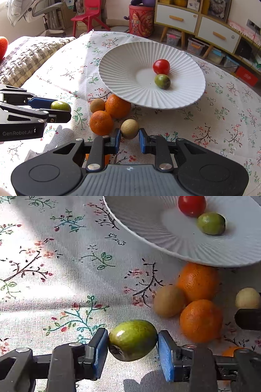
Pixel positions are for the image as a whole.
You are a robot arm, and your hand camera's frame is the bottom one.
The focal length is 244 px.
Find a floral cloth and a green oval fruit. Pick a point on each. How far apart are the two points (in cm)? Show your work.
Floral cloth: at (16, 238), depth ≈ 23.8 cm
Green oval fruit: at (132, 339), depth ≈ 13.9 cm
Difference in the image plane ≈ 14.7 cm
Depth difference = 23.8 − 13.9 = 9.9 cm
Distance = √(difference in the image plane² + depth difference²) = √(14.7² + 9.9²) = 17.7 cm
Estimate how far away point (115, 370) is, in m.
0.173
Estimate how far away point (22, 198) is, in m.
0.282
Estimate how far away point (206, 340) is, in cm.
18.8
